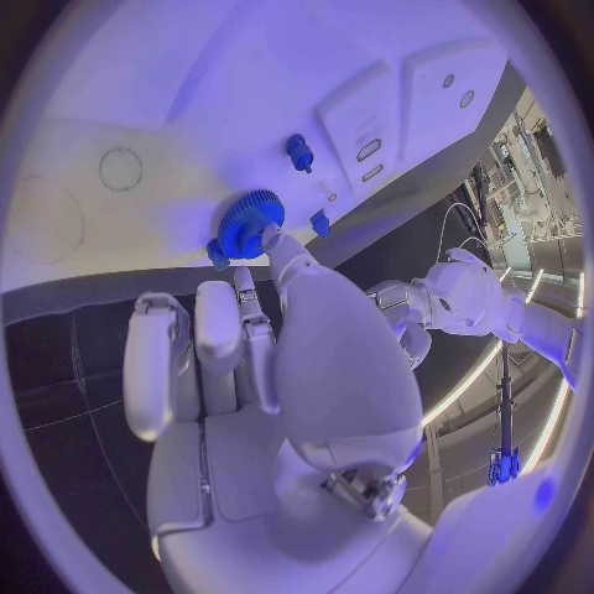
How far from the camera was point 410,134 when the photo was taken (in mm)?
104

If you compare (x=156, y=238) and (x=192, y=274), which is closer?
(x=156, y=238)

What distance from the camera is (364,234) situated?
0.402 metres

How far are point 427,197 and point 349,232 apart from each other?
0.873ft

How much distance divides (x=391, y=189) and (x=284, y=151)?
0.213 meters

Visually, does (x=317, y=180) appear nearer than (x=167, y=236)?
No

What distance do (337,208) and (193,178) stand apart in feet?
0.586

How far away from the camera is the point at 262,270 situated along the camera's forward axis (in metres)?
0.293

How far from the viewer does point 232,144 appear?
74 millimetres

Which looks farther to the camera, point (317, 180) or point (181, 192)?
point (317, 180)

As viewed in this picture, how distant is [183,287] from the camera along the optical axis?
19.2 cm

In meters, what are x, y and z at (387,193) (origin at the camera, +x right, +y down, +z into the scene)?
(0.156, -0.134, 0.224)

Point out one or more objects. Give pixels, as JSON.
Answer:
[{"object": "tripod", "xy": [505, 422]}]

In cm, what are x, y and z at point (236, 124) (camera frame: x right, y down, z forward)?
(-2.8, -7.1, 6.5)

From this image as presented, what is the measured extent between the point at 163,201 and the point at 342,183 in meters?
0.162

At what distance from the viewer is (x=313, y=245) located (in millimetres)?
298

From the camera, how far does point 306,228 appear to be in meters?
0.220

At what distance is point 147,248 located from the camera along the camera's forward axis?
9.9 centimetres
